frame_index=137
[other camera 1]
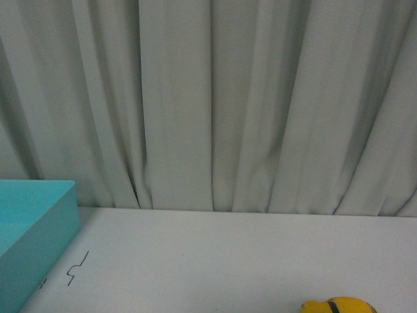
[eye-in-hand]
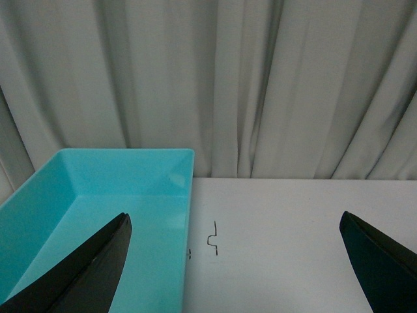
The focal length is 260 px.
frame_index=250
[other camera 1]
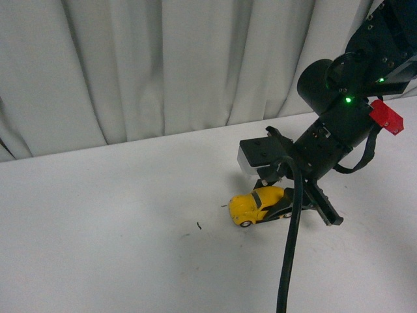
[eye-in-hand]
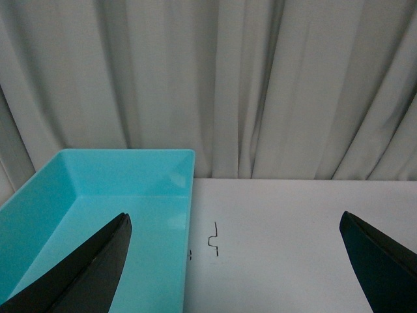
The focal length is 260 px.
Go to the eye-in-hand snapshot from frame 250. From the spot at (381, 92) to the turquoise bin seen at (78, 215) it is 0.569 m.
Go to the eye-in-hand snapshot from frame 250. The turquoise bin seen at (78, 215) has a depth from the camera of 0.462 m.
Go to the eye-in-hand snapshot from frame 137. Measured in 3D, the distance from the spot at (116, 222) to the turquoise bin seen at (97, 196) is 0.455 m.
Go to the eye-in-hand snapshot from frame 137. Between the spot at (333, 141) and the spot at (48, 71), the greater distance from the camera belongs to the spot at (333, 141).
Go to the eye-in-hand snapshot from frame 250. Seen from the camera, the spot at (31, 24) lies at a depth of 0.398 m.
